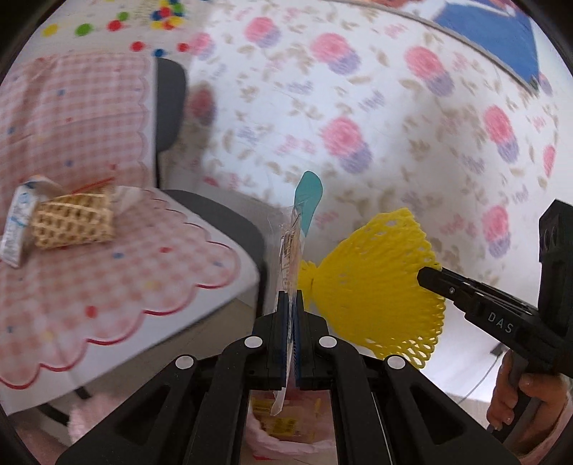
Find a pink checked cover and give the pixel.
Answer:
[82,118]

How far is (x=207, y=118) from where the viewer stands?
2.046 ft

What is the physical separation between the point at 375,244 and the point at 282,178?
0.469 m

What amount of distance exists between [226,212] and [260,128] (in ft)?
1.027

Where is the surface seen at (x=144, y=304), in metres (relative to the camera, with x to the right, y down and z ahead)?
(-0.158, 0.067, 0.199)

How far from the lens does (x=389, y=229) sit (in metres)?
0.180

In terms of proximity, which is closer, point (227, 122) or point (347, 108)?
point (347, 108)

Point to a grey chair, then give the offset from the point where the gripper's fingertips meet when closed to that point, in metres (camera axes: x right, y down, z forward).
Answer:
(172, 97), offset (-0.284, -0.394, 0.267)

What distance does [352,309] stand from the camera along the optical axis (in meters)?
0.209

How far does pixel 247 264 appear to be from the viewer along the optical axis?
325 mm

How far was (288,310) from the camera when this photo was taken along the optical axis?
10.3 centimetres

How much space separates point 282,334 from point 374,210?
1.714ft

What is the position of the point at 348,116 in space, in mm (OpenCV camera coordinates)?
(152, -323, 478)

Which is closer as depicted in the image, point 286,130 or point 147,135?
point 147,135

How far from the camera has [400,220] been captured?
175mm

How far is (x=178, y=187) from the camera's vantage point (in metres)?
0.780

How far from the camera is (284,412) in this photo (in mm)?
389

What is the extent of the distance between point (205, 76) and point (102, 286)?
73.9 cm
